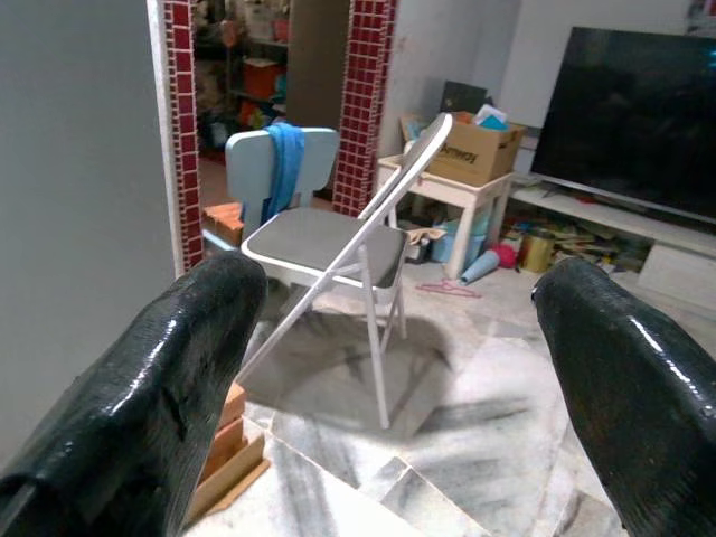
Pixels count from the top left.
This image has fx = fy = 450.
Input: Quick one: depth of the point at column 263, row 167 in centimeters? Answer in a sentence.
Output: From the lens, the point at column 263, row 167 is about 120.0cm away.
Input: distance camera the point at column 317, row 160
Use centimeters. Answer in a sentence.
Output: The distance from the camera to the point at column 317, row 160 is 131.6cm.
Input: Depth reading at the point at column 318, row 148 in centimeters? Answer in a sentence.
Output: Along the camera's viewing axis, the point at column 318, row 148 is 130.2cm out.
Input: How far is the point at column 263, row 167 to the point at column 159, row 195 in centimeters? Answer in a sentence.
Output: The distance of the point at column 263, row 167 from the point at column 159, row 195 is about 49.5cm.
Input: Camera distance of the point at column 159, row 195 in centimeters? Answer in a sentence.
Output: Along the camera's viewing axis, the point at column 159, row 195 is 73.2cm out.
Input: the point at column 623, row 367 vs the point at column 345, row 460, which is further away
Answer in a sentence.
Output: Between the point at column 623, row 367 and the point at column 345, row 460, the one lying at greater depth is the point at column 345, row 460.
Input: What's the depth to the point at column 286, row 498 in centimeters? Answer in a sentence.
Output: The depth of the point at column 286, row 498 is 94.2cm.
